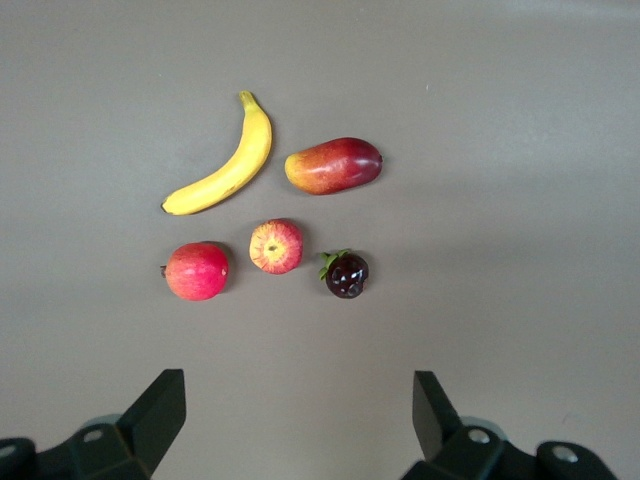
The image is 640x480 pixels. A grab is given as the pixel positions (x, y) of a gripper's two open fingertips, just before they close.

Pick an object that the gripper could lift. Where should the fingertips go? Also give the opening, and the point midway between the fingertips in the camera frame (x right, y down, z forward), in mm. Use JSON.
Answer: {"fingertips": [[251, 223], [305, 265]], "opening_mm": 90, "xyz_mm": [-58, 0, 510]}

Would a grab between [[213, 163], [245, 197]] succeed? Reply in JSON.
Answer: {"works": true}

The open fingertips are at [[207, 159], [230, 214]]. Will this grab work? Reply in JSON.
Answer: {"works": true}

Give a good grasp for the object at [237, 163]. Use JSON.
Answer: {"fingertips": [[219, 161], [255, 188]]}

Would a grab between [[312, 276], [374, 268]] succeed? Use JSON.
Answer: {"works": true}

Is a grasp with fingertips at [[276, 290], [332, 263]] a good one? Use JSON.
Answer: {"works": false, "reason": "finger_hits_object"}

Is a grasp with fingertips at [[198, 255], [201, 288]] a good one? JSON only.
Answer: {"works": false, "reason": "too_narrow"}

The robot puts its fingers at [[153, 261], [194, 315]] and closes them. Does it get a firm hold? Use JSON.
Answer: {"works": false, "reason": "slips"}

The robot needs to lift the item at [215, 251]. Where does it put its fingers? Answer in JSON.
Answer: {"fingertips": [[177, 243], [219, 297]]}

